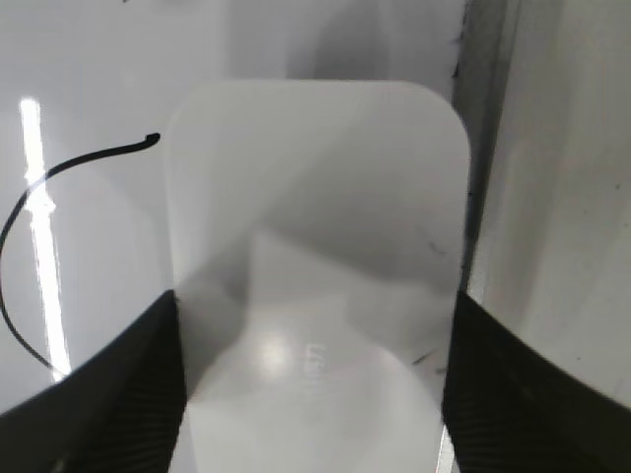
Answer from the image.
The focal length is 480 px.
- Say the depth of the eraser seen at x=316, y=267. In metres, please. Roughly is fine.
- roughly 0.10 m
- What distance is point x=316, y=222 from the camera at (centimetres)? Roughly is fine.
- roughly 10 cm
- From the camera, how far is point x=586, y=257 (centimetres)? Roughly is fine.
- roughly 15 cm
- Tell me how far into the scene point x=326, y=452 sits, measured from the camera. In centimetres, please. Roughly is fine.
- roughly 12 cm
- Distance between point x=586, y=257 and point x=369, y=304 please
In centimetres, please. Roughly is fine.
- roughly 9 cm
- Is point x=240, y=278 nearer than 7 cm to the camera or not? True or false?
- false
